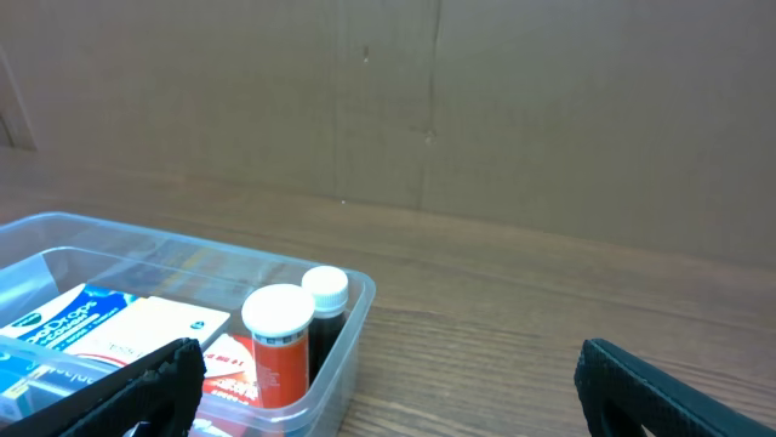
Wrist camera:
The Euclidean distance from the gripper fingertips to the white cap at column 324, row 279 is 6.5 inches.
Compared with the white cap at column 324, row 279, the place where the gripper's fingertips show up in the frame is lower.
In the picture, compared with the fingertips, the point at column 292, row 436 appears lower.
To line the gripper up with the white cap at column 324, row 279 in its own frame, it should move 1.6 inches left and 2.8 inches down.
